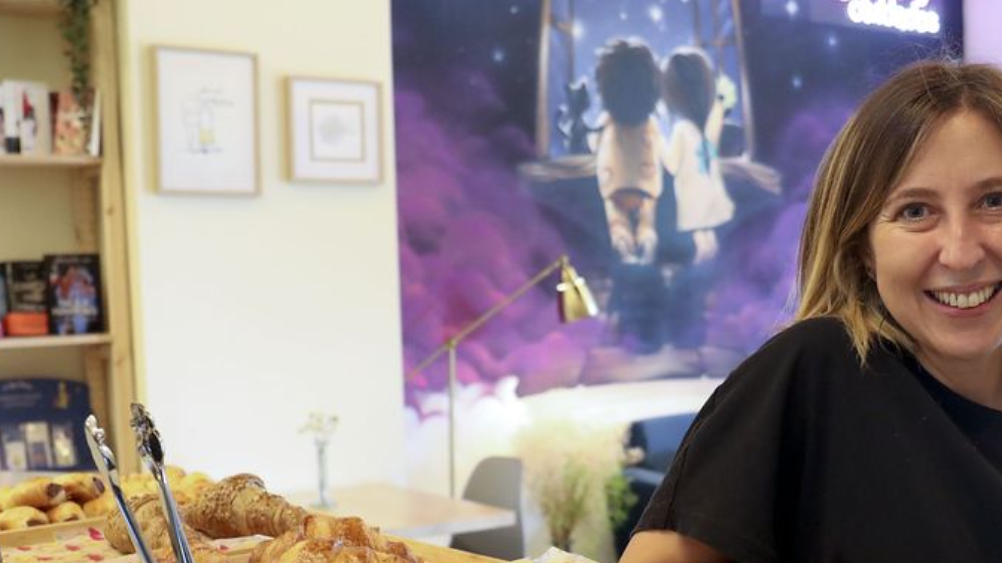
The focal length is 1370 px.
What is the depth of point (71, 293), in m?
4.348
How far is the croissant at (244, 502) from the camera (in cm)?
174.8
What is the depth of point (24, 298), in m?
4.316
